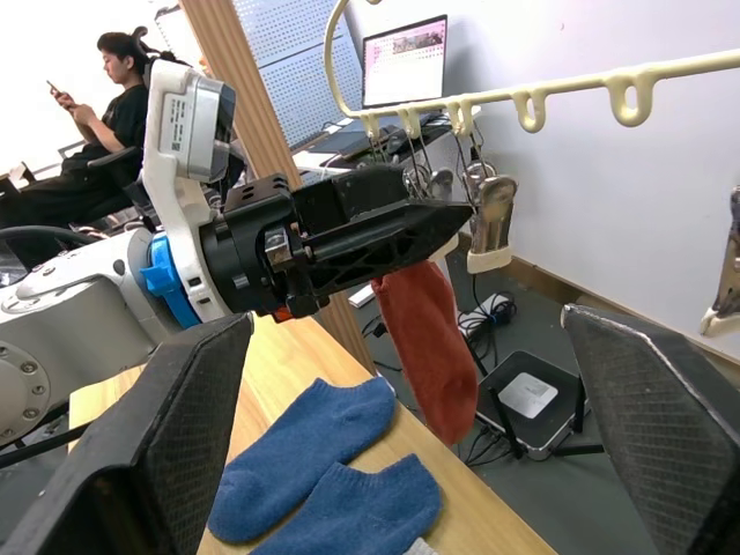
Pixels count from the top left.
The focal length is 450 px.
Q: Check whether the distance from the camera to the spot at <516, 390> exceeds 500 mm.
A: Yep.
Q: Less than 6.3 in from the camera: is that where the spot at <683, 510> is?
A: Yep.
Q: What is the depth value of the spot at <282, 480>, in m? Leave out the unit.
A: 0.376
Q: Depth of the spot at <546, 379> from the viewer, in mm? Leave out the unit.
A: 1144
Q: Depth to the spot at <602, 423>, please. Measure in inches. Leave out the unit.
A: 3.6
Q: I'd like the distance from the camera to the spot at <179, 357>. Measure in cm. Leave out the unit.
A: 7.5
